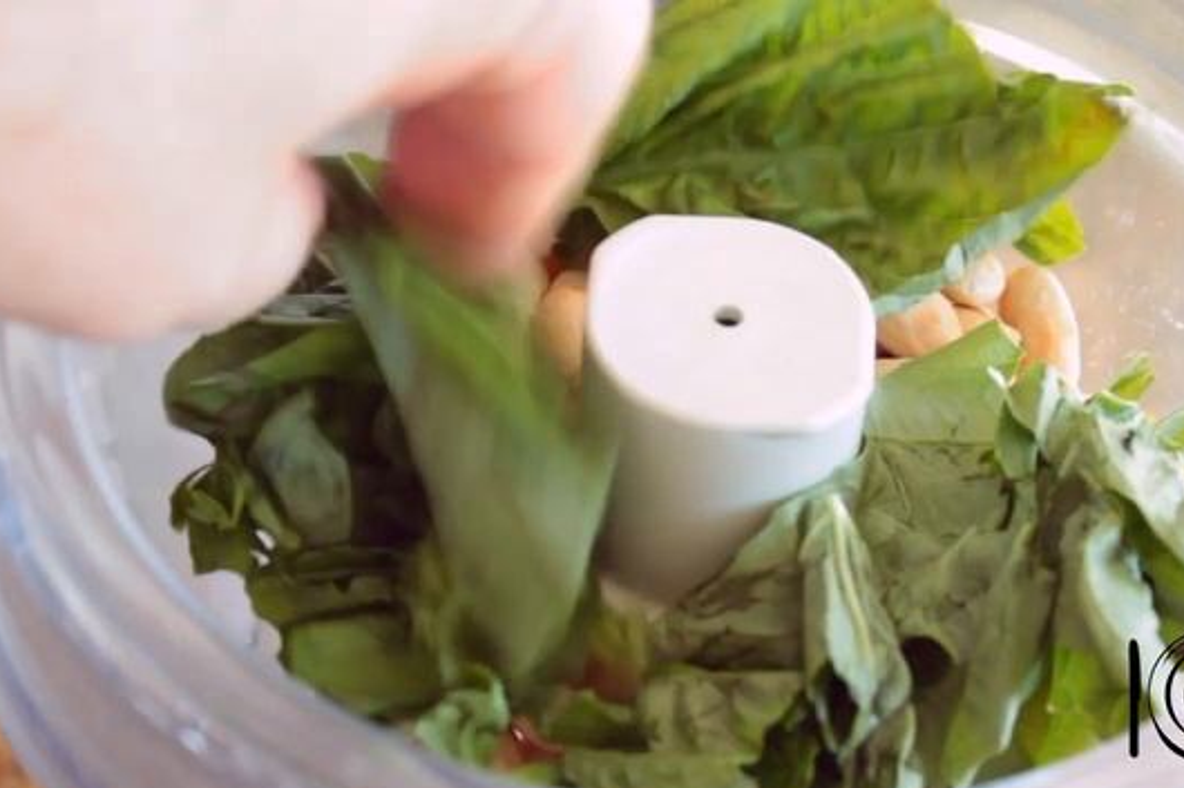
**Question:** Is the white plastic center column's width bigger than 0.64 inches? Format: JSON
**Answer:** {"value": true}

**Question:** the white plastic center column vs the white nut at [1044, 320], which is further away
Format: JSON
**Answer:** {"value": "white nut"}

